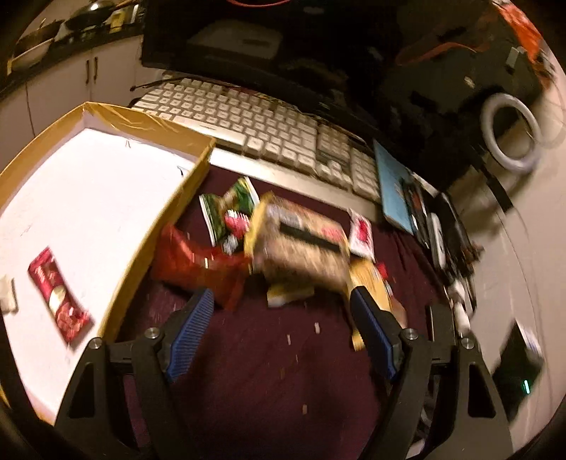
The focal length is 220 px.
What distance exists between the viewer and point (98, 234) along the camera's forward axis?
143mm

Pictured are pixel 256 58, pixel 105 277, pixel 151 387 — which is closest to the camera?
pixel 151 387

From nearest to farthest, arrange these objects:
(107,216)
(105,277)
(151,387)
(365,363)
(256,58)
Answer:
1. (151,387)
2. (105,277)
3. (107,216)
4. (365,363)
5. (256,58)

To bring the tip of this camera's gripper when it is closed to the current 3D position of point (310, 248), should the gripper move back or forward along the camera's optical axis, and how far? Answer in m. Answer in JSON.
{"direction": "forward", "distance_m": 0.040}

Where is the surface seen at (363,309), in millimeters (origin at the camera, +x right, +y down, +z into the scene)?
(39, 36, 93)

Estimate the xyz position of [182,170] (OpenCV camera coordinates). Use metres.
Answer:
(-0.111, -0.071, 0.221)

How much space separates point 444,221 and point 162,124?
47.3cm

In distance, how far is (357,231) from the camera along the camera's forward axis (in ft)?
0.87

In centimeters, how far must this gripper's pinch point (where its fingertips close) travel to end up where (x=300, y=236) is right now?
5.6

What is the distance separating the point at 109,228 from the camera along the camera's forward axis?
0.15m

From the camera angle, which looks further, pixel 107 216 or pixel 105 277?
pixel 107 216

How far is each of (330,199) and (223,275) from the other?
201mm

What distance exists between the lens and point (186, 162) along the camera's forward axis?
0.756 feet

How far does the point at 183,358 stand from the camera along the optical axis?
0.225 feet

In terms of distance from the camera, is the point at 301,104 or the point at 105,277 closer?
the point at 105,277

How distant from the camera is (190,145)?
8.63 inches

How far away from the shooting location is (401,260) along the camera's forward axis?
0.929 feet

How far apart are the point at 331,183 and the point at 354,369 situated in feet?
0.80

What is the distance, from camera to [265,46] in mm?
245

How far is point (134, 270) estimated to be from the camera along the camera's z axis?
11.8 cm

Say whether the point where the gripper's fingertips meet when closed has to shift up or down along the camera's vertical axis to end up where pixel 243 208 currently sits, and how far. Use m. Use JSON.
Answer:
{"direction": "up", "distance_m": 0.058}

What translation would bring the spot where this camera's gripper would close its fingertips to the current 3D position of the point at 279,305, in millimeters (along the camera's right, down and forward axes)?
(-1, 27, 51)

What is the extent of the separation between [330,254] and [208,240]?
109mm

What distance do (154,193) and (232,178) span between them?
0.308ft

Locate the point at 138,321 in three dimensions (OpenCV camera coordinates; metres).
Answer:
(-0.106, 0.066, 0.127)

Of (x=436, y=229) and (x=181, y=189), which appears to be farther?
(x=436, y=229)

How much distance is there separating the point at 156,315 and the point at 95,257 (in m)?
0.07
